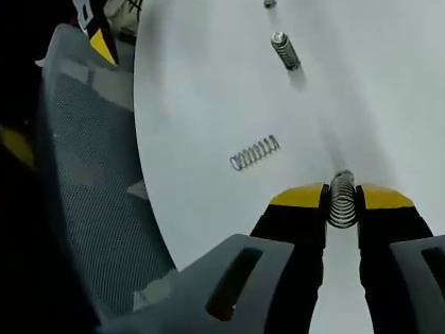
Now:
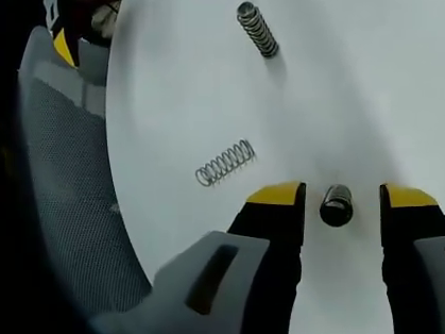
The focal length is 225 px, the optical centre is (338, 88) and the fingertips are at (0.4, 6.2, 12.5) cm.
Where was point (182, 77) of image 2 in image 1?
[214, 78]
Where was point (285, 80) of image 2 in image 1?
[304, 89]
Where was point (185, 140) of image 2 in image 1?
[219, 133]
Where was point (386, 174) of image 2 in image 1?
[382, 169]
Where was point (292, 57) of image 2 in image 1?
[310, 70]
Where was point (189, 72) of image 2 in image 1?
[220, 75]
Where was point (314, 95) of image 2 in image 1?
[328, 102]
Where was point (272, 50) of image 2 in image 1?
[295, 65]
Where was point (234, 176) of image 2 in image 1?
[261, 163]
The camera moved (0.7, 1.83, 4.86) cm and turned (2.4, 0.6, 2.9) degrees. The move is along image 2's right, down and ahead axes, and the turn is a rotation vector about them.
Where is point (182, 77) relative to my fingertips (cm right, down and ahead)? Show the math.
Match in image 1: (214, 78)
Lens distortion: too large to triangulate
Depth: about 18.0 cm
Right of the camera: about -15.1 cm
Down from the camera: about -1.1 cm
From the fingertips = (right, down, depth) - fingertips = (-15.1, -1.1, 18.0) - (0.4, 6.2, 12.5) = (-15.5, -7.3, 5.5) cm
Is that point where the fingertips would close? no
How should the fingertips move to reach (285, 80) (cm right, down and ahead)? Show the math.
Match in image 1: (304, 89)
Lens distortion: small
Corrected for the turn = (304, 89) rotated by (-2.4, -0.6, -2.9) degrees = (302, 100)
Shift in y = 100 - 80 = 20 px
Pixels from centre = 100 - 88 = 12 px
Depth = (focal length * move down - pixels from centre * move ahead) / shift = (225 * 1.83 - 12 * 4.86) / 20 = (411.75 - 58.32) / 20 = 353.43 / 20 = 17.7 cm
Right of the camera = (x - centre x) * depth / focal length = (285 - 338) * 17.7 / 225 = -4.2 cm
Down from the camera = (y - centre y) * depth / focal length = (80 - 88) * 17.7 / 225 = -0.6 cm
From the fingertips = (right, down, depth) - fingertips = (-4.2, -0.6, 17.7) - (0.4, 6.2, 12.5) = (-4.6, -6.8, 5.2) cm
Is that point where the fingertips would close? no
